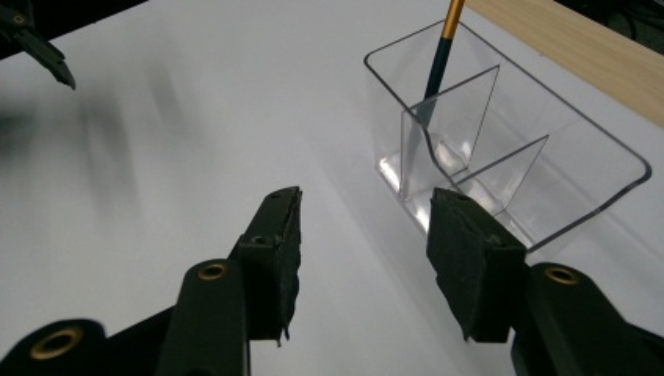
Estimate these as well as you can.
Depth comparison between pixel <599, 210> and pixel <220, 251>: which is farther?
Options: pixel <599, 210> | pixel <220, 251>
pixel <220, 251>
how much behind pixel <611, 282> is pixel <19, 293>
Options: 14 centimetres | 6 centimetres | 3 centimetres | 1 centimetre
6 centimetres
what is distance between pixel <232, 130> and pixel <19, 293>
Options: 38 centimetres | 21 centimetres
21 centimetres
From pixel <611, 282>, how far is pixel <599, 210>?
Options: 5 centimetres | 10 centimetres | 40 centimetres | 20 centimetres
10 centimetres
How far into the scene is pixel <617, 190>, counting from the camera?
Options: 14 centimetres | 27 centimetres
14 centimetres
